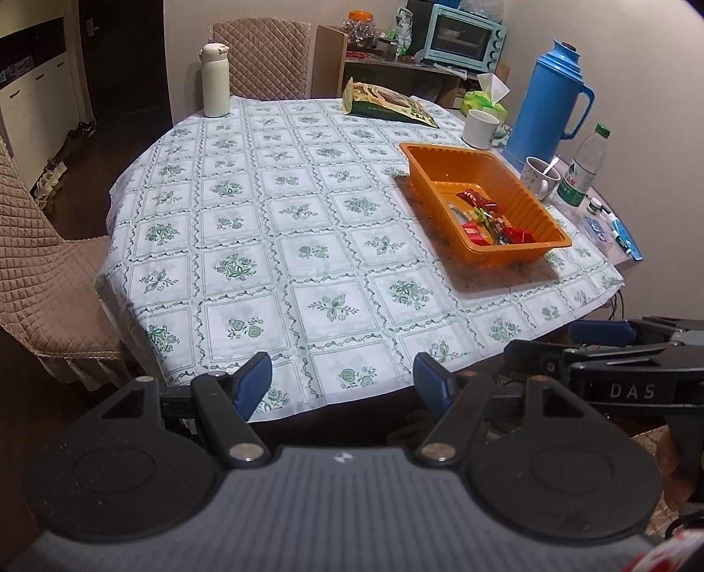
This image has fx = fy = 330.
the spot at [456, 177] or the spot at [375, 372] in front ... the spot at [375, 372]
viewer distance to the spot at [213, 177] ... 50.7 centimeters
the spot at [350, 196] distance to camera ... 51.3 centimeters
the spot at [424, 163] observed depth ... 55.1 centimeters
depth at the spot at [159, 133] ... 208.2 centimeters
